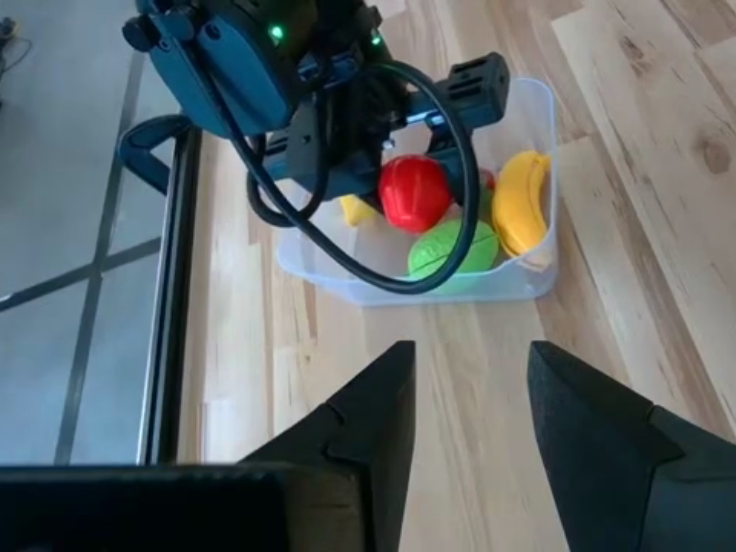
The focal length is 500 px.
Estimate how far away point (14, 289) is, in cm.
195.5
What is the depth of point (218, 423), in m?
0.402
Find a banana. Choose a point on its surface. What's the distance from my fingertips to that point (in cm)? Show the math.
Where the fingertips would meet: pixel (482, 367), depth: about 11.0 cm
Banana: pixel (519, 224), depth: about 33.5 cm
Forward = object depth - fingertip depth = 33.5 - 11.0 = 22.5 cm
Right of the fingertips: about 4.6 cm
Down from the fingertips: about -5.7 cm
Straight-line distance = sqrt(forward^2 + right^2 + down^2) = sqrt(22.5^2 + 4.6^2 + (-5.7)^2) = 23.7 cm
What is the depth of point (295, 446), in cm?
6.2
